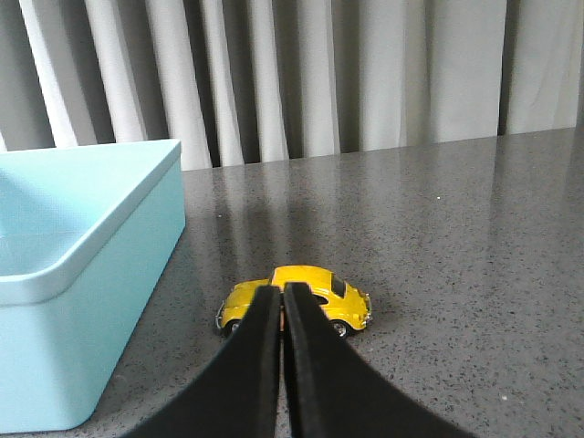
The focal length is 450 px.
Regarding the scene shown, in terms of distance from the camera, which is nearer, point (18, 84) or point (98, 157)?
point (98, 157)

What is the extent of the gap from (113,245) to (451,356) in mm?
230

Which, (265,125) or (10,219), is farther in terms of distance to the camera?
(265,125)

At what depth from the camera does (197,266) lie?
1.413 feet

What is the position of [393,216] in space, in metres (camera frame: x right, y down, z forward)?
(0.114, 0.020, 0.504)

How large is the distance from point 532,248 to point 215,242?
12.18 inches

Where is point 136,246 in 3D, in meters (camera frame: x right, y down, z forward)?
(-0.118, 0.036, 0.340)

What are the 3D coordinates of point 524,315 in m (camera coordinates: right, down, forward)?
(0.165, 0.083, 0.322)

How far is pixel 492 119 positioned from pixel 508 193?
0.30 meters

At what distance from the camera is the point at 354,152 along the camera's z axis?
30.53 inches

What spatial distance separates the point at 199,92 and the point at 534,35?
562 mm

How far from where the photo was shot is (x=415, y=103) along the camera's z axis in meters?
0.79

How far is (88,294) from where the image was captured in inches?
9.96

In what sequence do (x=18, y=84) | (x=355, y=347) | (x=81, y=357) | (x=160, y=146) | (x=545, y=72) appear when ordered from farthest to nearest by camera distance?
(x=545, y=72) > (x=18, y=84) > (x=160, y=146) > (x=355, y=347) > (x=81, y=357)

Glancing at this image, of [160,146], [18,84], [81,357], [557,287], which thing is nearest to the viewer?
[81,357]

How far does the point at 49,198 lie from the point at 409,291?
413 millimetres

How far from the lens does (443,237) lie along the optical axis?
17.51 inches

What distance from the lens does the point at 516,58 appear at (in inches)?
29.95

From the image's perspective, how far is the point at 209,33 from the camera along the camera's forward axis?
2.298 feet

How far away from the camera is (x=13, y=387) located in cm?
23.6

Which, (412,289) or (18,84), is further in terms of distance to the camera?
(18,84)

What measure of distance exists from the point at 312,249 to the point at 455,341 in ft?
0.57

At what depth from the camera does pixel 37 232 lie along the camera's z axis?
1.748 feet
